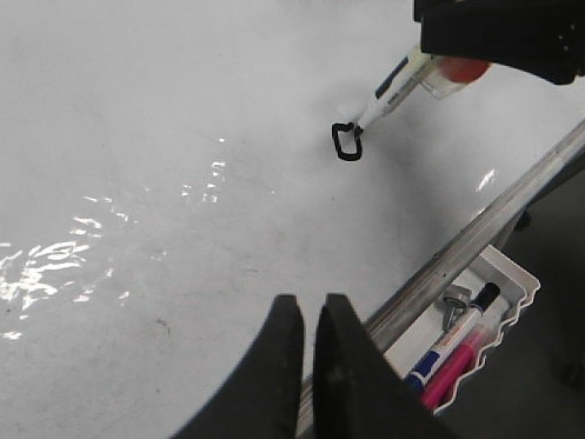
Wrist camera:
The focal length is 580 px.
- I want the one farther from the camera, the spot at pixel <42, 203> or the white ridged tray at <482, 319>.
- The white ridged tray at <482, 319>.
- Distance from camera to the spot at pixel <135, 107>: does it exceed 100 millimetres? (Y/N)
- Y.
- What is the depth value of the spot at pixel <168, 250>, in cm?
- Around 24.2 centimetres.
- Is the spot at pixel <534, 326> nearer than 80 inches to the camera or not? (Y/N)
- Y.
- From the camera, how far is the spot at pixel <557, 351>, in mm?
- Around 1403 millimetres.
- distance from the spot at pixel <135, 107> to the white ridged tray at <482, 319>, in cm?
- Around 42.1 centimetres.
